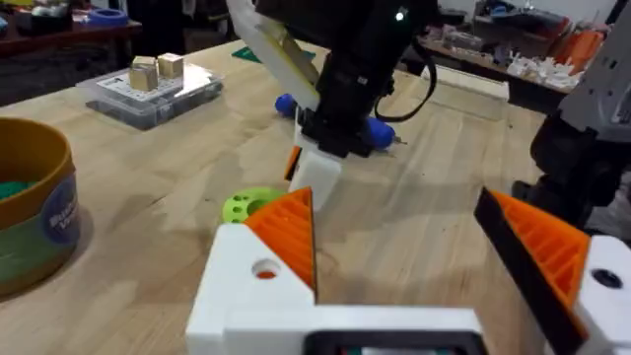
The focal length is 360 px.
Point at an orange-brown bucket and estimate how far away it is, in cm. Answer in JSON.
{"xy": [29, 217], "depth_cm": 26.4}
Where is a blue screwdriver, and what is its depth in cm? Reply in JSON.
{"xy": [380, 133], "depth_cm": 56.9}
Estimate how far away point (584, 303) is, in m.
0.096
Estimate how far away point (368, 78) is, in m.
0.271
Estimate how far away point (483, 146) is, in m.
0.656
